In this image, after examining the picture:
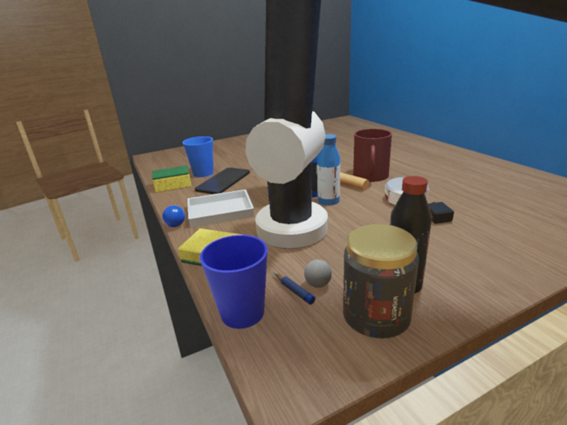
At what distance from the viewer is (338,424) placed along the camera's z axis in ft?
1.226

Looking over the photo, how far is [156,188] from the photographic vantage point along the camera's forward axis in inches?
34.84

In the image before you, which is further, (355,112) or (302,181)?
(355,112)

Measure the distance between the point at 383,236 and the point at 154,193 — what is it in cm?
63.1

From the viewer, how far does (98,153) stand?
2.545 m

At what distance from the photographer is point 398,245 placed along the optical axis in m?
0.411

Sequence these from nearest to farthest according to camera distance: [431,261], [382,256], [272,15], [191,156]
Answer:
1. [382,256]
2. [272,15]
3. [431,261]
4. [191,156]

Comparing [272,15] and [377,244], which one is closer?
[377,244]

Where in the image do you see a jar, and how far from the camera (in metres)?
[379, 280], 0.399 metres

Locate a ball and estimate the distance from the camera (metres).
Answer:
(317,273), 0.513 metres

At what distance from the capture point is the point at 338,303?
1.651 feet

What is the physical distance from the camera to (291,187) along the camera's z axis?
0.606m

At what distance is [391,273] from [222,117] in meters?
0.996

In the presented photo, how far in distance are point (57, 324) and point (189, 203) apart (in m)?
1.483

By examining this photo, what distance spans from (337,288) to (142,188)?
902 mm

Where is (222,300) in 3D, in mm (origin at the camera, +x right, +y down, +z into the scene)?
(-74, 107, 448)

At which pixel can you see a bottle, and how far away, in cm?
(329, 173), 73.8 cm

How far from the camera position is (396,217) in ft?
1.551

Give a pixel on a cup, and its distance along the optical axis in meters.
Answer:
(237, 285), 0.429 meters

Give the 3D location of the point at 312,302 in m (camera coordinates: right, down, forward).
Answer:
(0.039, 0.123, 0.503)

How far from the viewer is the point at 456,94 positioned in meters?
1.020
